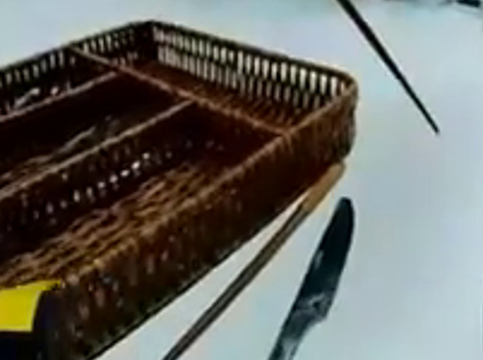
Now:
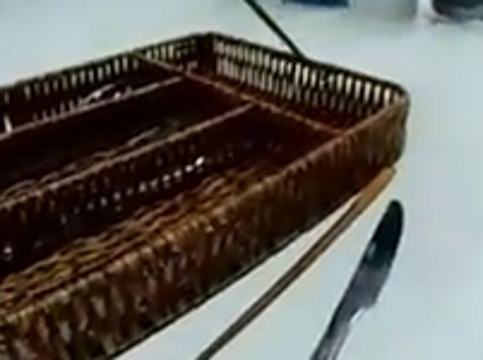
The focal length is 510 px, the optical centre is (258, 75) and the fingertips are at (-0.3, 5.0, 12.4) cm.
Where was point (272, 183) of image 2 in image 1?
[207, 195]
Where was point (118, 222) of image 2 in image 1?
[54, 236]
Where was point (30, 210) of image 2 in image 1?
out of view
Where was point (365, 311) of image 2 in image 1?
[313, 326]
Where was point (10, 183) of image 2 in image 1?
out of view
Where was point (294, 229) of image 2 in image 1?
[236, 238]
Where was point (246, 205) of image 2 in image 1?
[181, 218]
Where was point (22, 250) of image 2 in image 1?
out of view
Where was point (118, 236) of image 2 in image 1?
[54, 252]
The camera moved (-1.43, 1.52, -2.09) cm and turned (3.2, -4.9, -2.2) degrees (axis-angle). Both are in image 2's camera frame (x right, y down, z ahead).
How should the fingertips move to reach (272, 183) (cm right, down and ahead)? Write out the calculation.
Same point in image 1: (207, 195)
Lens distortion: small
With the camera's turn undone = (207, 195) rotated by (-3.2, 4.9, 2.2) degrees = (245, 224)
Parallax in y = 224 - 183 = 41 px
Pixels from centre = 224 - 75 = 149 px
Depth = (focal length * move down - pixels from centre * move ahead) / parallax = (510 * 1.52 - 149 * (-2.09)) / 41 = (775.2 - (-311.41)) / 41 = 1086.61 / 41 = 26.5 cm
Right of the camera = (x - centre x) * depth / focal length = (272 - 258) * 26.5 / 510 = 0.7 cm
Down from the camera = (y - centre y) * depth / focal length = (183 - 75) * 26.5 / 510 = 5.6 cm
From the fingertips = (right, down, depth) - fingertips = (0.7, 5.6, 26.5) - (-0.3, 5.0, 12.4) = (1.0, 0.6, 14.1) cm
If I closed now, would that point be between the fingertips? no
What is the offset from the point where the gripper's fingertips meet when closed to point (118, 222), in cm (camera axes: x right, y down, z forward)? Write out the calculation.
Same point in image 1: (54, 236)
Lens distortion: too large to triangulate
Depth by eye ≈ 29.7 cm
Right of the camera ≈ -8.6 cm
Down from the camera ≈ 9.1 cm
From the fingertips = (right, down, depth) - fingertips = (-8.6, 9.1, 29.7) - (-0.3, 5.0, 12.4) = (-8.3, 4.1, 17.3) cm
If I closed now, would that point be between the fingertips? no
